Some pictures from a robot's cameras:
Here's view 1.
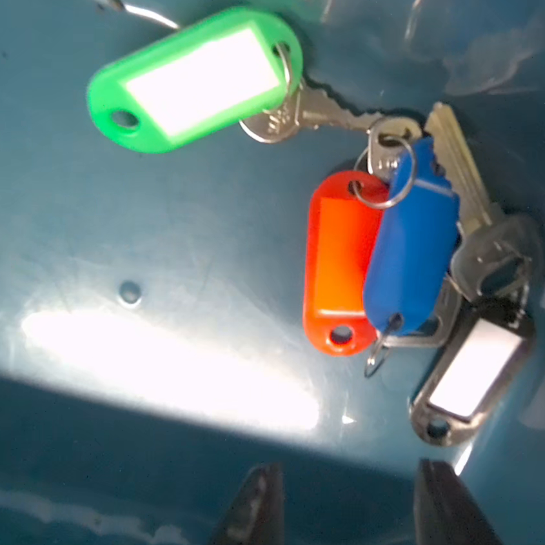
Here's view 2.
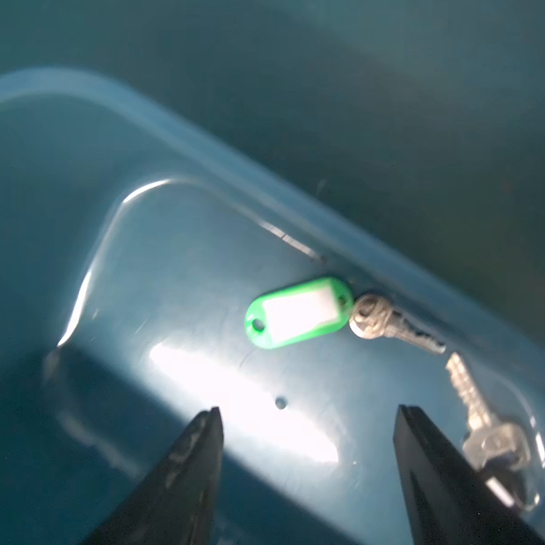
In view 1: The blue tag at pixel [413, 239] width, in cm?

2.1 cm

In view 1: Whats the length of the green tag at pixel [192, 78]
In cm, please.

Roughly 4.8 cm.

